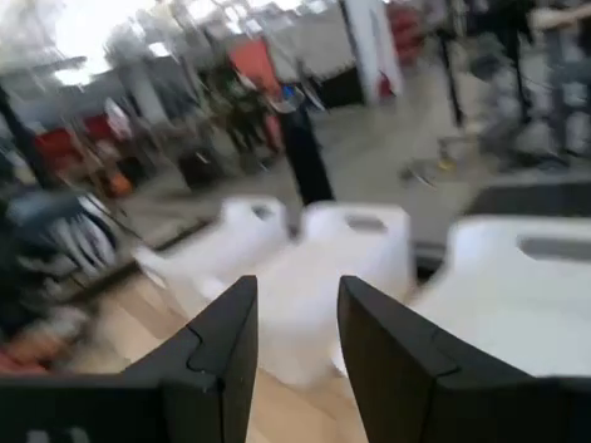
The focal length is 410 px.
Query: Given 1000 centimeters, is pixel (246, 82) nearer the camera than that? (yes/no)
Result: Yes.
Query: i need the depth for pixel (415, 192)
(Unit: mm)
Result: It's about 2830 millimeters away.
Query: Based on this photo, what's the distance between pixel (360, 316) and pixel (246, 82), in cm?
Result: About 480.1 centimeters apart.
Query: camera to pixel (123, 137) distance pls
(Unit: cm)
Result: 434.4 centimeters.
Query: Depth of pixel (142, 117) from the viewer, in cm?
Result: About 437.6 centimeters from the camera.
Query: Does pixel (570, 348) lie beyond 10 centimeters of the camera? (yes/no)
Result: Yes.
